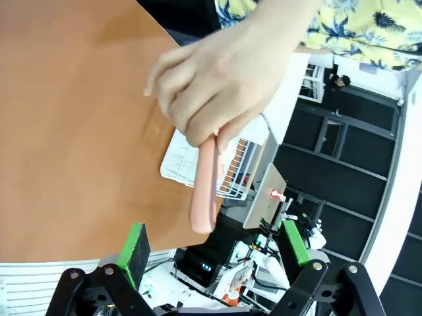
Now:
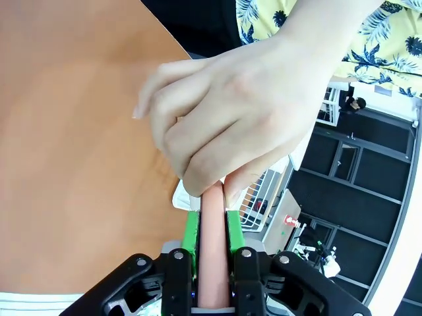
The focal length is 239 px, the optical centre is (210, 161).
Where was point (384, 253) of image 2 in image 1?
[371, 228]
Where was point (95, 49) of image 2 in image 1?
[90, 36]
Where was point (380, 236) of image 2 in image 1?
[366, 212]
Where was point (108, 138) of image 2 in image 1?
[102, 113]
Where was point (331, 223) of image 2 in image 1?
[317, 198]
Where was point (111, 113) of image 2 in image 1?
[105, 91]
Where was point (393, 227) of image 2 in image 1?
[380, 203]
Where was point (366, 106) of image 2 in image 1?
[351, 84]
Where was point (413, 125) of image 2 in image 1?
[398, 103]
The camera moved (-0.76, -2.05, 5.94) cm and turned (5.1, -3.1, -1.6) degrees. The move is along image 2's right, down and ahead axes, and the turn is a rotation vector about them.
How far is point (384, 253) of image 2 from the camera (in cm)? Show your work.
Match in image 1: (371, 228)
Lens distortion: too large to triangulate
Estimated depth ≈ 356.3 cm
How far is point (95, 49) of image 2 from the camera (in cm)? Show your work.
Match in image 1: (90, 36)
Lens distortion: too large to triangulate
Estimated depth ≈ 32.7 cm
